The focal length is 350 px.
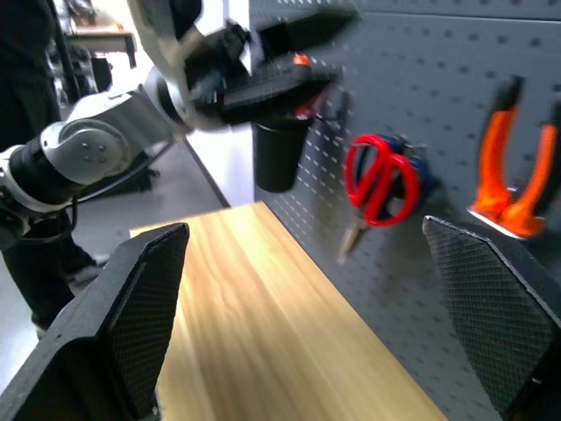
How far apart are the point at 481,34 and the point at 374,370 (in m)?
0.379

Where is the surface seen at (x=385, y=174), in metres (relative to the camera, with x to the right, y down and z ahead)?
(0.100, -0.032, 0.318)

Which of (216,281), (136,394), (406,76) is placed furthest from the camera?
(216,281)

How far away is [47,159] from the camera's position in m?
0.273

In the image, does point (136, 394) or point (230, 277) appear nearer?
point (136, 394)

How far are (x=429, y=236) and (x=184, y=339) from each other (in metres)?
0.450

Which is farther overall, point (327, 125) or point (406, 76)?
point (327, 125)

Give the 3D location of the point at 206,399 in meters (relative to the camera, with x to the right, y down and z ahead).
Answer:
(-0.083, 0.225, 0.407)

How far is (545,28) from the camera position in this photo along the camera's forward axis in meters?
0.230

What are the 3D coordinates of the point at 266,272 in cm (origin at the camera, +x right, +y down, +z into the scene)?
(-1.6, 10.7, 59.5)

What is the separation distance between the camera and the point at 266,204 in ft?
2.608

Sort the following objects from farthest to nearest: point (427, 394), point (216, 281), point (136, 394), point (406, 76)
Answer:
point (216, 281) > point (427, 394) > point (406, 76) > point (136, 394)

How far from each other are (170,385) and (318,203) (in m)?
0.340

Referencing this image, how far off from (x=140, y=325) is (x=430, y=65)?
13.29 inches

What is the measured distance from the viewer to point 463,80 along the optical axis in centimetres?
29.0

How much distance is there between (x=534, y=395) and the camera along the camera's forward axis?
0.064 metres

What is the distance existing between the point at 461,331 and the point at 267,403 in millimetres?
376

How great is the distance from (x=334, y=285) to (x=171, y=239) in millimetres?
514

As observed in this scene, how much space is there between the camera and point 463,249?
0.276 ft

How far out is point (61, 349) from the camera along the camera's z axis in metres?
0.055

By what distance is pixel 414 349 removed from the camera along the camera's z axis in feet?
1.414

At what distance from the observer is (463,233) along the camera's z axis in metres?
0.084

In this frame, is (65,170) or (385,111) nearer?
(65,170)
